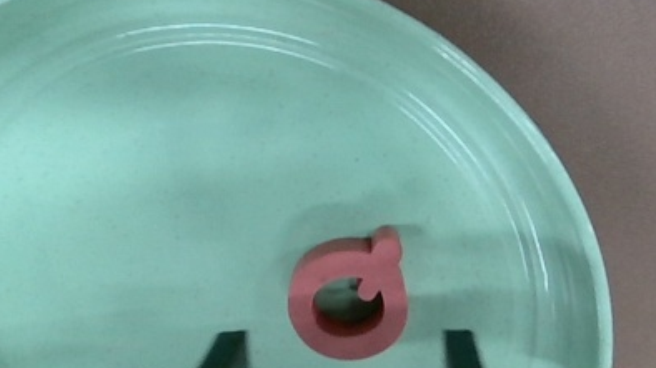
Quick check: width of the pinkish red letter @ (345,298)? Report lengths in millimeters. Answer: Around 31 mm, I'd say.
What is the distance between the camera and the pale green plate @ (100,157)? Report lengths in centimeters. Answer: Looks like 16.5 cm.
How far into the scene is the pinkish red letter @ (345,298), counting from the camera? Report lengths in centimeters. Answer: The depth is 17.5 cm.
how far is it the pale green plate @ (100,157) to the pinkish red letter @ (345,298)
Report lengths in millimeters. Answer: About 74 mm, straight-line.
